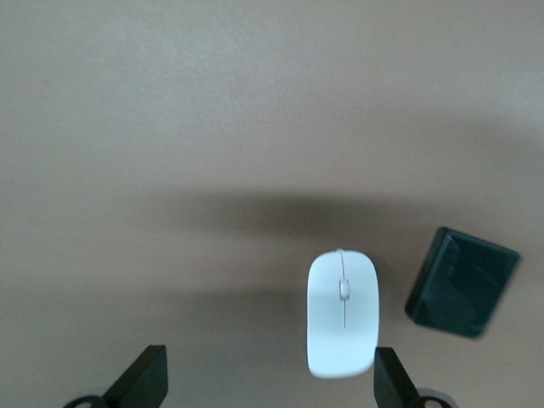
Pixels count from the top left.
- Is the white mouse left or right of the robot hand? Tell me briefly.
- Right, judging by the image.
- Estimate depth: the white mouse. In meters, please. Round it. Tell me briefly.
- 0.28 meters.
